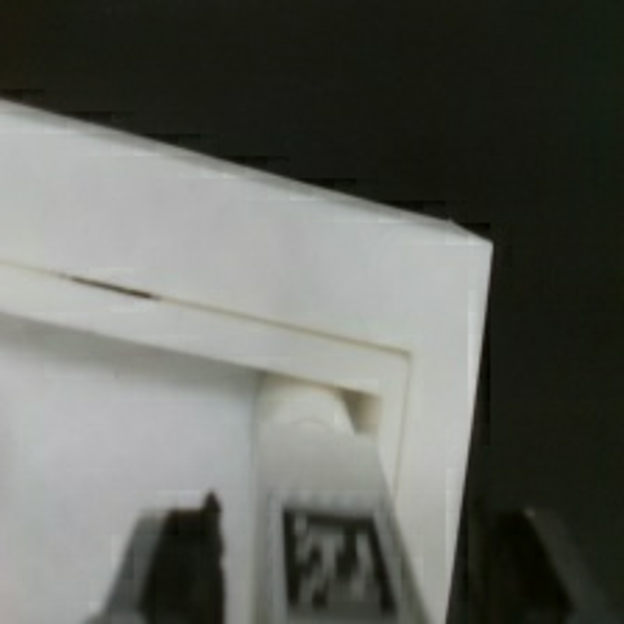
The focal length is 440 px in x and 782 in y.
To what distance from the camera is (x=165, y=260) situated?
0.367 feet

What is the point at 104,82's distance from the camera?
0.131 meters

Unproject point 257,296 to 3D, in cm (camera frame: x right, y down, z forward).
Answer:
(-1.6, -0.2, 11.6)

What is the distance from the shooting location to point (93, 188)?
108 millimetres

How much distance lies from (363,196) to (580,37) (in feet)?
0.257

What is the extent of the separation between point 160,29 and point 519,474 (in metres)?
0.151

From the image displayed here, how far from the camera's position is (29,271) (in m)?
0.108

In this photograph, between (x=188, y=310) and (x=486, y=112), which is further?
(x=486, y=112)

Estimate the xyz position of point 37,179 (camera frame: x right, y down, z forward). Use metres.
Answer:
(-0.067, -0.017, 0.106)

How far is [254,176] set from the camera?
0.116m

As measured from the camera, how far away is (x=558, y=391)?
16.2cm

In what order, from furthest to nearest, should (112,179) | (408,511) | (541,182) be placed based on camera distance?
1. (541,182)
2. (408,511)
3. (112,179)

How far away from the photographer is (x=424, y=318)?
0.400ft

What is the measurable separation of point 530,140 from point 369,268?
7.0 centimetres

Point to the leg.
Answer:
(330, 502)

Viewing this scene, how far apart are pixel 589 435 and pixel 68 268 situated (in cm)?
17.7

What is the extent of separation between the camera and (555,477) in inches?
6.57

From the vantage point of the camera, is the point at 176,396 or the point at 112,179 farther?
the point at 176,396
